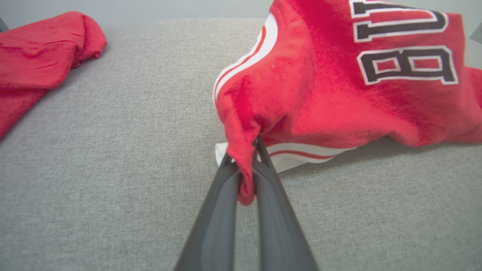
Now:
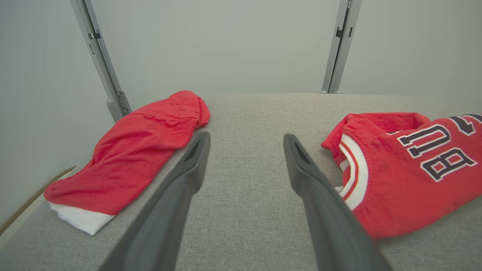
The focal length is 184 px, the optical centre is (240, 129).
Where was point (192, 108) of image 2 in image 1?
[69, 30]
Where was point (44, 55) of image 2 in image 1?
out of view
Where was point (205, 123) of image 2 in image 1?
[96, 52]
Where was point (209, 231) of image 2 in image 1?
[81, 197]
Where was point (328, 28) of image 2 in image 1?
out of view
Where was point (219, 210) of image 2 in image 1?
[100, 166]
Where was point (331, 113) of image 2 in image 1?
hidden
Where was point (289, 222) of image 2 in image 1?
[202, 166]
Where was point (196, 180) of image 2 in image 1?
on the gripper
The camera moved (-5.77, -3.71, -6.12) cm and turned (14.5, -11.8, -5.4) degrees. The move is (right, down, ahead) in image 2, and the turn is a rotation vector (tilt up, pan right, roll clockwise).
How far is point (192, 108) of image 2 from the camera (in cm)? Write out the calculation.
Same point in image 1: (69, 30)
Lens distortion: too large to triangulate
Depth by eye: about 32.8 cm
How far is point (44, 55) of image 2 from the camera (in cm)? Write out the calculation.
Same point in image 1: out of view, so can't triangulate
Depth by eye: about 50.0 cm
